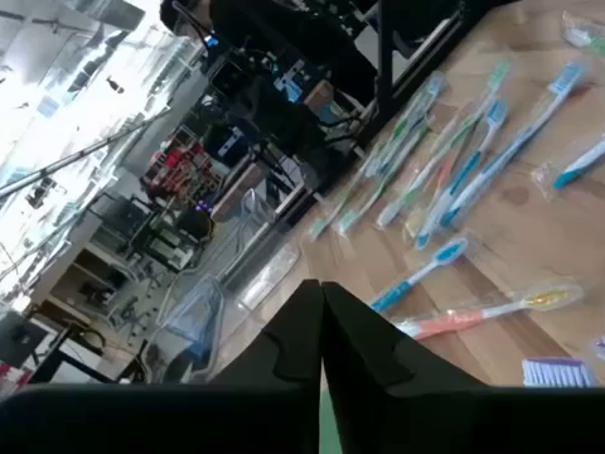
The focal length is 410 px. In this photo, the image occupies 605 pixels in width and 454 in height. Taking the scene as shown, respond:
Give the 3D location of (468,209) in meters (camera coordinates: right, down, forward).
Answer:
(0.175, -0.018, 0.434)

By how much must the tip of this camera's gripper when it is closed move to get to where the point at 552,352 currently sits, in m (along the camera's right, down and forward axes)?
(0.156, 0.061, 0.157)

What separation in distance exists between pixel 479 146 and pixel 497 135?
2.2 centimetres

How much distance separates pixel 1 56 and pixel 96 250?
2.15 metres

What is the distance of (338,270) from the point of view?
58.5 centimetres

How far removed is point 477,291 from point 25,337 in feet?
14.54

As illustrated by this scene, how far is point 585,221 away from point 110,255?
16.232ft

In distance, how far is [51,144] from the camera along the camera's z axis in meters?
4.57

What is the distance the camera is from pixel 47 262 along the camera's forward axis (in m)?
4.37

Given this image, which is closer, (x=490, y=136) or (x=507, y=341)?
(x=507, y=341)

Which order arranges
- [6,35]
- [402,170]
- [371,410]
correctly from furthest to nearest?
[6,35] → [402,170] → [371,410]

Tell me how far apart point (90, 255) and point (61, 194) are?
78.9 centimetres

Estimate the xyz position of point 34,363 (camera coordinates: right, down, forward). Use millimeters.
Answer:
(-2433, 1242, 3593)

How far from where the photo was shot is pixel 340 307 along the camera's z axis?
0.09m

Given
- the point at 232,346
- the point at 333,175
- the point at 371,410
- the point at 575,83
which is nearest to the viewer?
the point at 371,410

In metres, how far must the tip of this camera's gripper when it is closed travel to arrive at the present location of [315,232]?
0.65

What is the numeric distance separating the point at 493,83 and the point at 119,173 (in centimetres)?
485.7

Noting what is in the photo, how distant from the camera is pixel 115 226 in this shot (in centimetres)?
462.0

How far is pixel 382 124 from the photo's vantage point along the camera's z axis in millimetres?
871

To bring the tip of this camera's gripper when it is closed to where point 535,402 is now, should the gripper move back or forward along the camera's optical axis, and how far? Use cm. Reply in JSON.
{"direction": "back", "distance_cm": 7.5}

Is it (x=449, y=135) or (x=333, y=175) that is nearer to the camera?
(x=449, y=135)

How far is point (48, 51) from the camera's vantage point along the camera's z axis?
14.257 feet

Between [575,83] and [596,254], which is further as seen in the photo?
[575,83]

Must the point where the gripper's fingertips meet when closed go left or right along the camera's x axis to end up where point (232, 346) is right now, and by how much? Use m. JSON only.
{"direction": "left", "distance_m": 0.128}

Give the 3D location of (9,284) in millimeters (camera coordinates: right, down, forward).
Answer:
(-3011, 589, 4067)

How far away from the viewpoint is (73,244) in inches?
179.02

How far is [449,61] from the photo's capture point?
780 millimetres
